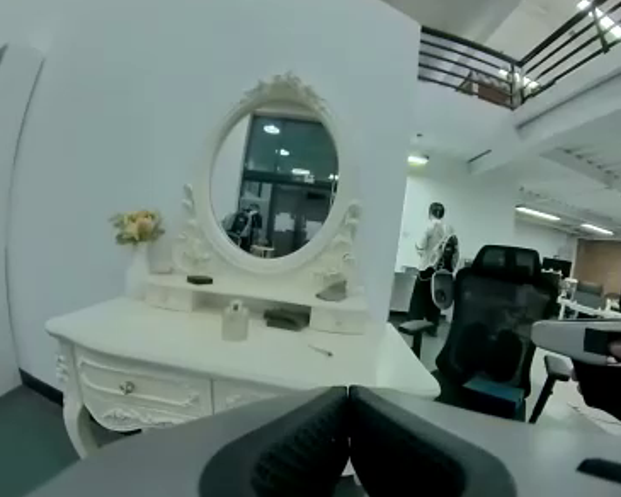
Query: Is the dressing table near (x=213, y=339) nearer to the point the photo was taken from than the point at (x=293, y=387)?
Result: nope
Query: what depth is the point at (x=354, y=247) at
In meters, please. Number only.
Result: 0.912
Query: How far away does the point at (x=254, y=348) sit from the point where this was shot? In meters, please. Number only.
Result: 0.627
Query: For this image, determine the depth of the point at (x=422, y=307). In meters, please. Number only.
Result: 2.891
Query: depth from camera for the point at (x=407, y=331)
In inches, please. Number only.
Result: 38.7
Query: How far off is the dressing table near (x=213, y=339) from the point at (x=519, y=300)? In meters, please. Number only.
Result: 1.337
